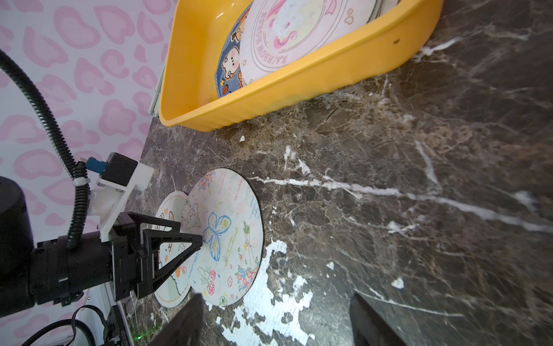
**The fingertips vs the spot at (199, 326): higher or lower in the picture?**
higher

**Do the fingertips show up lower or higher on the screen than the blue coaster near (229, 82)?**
lower

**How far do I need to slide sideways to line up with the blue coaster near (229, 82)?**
left by 7.3 cm

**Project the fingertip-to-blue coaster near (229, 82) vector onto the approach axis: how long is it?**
26.9 cm

